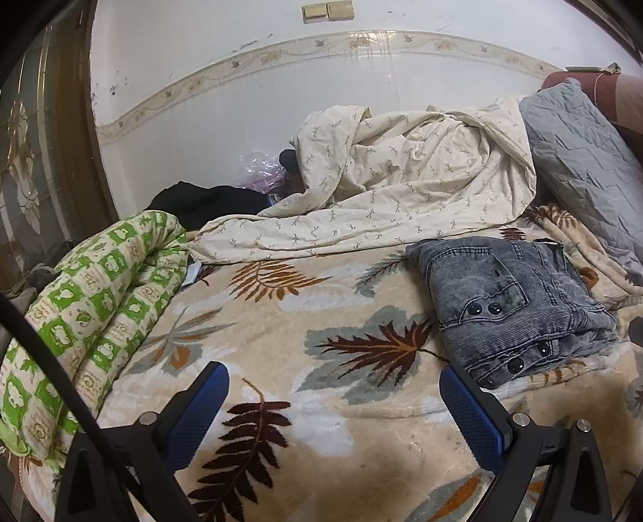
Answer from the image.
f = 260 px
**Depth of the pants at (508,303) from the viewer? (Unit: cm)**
19.9cm

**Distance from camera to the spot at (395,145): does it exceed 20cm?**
yes

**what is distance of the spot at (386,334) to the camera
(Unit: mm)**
262mm

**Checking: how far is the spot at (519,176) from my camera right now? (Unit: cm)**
46.8cm

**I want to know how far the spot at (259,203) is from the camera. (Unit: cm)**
60.1cm

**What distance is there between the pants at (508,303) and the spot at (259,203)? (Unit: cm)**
54.8cm

